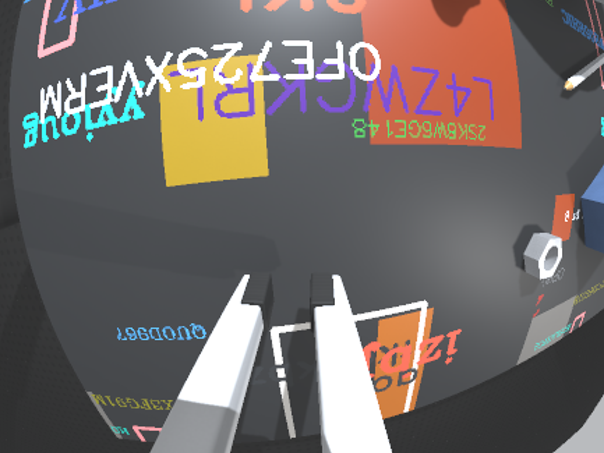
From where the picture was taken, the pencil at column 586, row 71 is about 0.111 m away.
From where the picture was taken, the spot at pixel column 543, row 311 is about 0.161 m away.
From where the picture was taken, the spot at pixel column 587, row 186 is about 0.141 m away.
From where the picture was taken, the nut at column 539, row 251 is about 0.130 m away.
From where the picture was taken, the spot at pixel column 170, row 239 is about 0.110 m away.
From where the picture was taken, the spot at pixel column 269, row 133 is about 0.106 m away.
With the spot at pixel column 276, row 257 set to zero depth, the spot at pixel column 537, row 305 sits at 0.039 m.
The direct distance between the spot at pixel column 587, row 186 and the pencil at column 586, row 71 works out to 0.086 m.
